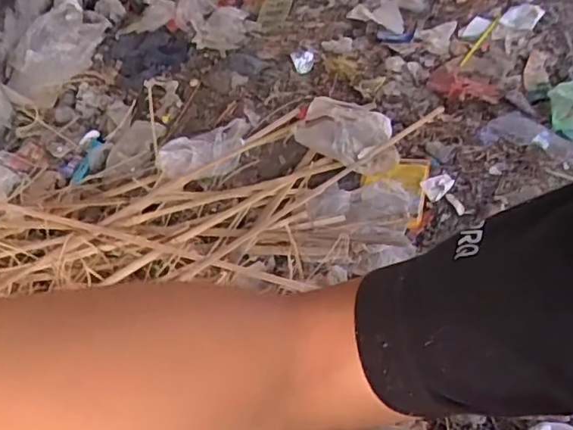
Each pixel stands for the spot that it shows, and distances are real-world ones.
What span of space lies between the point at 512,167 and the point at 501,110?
16.1 centimetres

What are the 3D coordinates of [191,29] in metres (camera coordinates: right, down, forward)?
(-0.248, -0.487, 1.600)

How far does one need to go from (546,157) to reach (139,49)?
104.8 centimetres

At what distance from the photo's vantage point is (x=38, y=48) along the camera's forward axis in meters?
1.559

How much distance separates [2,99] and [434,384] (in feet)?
4.835

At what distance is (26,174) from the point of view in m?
1.363

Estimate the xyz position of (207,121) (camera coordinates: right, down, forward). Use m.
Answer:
(-0.178, -0.210, 1.366)

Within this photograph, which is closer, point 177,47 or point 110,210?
point 110,210

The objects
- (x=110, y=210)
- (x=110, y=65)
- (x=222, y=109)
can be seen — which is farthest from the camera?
(x=110, y=65)

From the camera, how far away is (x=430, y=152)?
3.892 ft

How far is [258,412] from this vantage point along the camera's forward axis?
0.259 metres

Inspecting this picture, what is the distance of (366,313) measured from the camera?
25.6 cm

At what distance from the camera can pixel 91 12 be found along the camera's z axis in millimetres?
1677

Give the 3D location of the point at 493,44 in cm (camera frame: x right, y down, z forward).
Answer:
(46.9, -38.8, 134.5)

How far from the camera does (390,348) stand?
0.812ft

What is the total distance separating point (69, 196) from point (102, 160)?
0.119 meters

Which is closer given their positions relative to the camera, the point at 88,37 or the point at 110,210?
the point at 110,210

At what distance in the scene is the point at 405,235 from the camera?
42.62 inches

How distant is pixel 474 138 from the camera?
1185 mm

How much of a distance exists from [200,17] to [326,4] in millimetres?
339

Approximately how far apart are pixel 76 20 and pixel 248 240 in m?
0.897

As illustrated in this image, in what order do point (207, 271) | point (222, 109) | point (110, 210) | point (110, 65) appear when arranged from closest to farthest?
point (207, 271), point (110, 210), point (222, 109), point (110, 65)

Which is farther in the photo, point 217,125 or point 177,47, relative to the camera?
point 177,47
